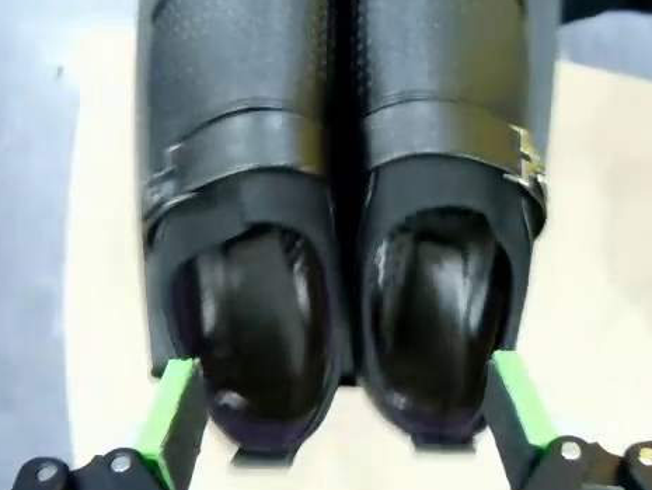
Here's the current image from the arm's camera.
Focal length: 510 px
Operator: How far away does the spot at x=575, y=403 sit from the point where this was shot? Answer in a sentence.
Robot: It's about 0.345 meters away.
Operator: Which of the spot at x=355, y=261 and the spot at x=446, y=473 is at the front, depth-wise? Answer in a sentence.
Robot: It looks like the spot at x=355, y=261 is nearer.
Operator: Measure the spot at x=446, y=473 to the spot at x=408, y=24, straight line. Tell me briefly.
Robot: About 0.310 meters apart.
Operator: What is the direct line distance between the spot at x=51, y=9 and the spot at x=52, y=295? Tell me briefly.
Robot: Roughly 0.824 meters.
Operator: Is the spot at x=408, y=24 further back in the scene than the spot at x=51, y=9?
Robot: No.
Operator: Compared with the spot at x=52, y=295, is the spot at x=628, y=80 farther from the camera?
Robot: No.
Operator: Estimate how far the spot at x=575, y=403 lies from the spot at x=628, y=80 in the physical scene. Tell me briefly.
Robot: Looks like 0.258 meters.
